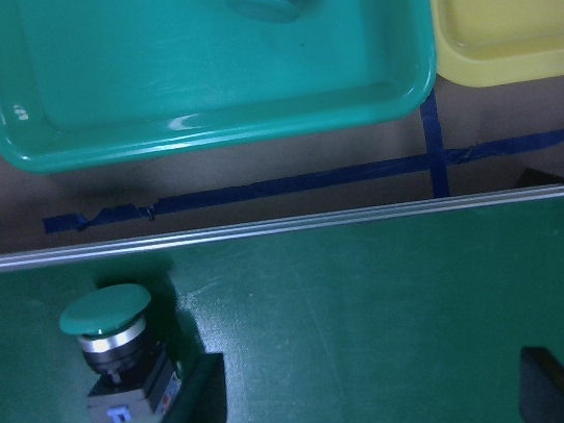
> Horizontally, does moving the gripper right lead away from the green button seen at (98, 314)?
Yes
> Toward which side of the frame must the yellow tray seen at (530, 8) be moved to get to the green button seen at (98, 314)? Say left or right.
Left
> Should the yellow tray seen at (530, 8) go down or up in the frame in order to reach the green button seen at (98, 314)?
Down
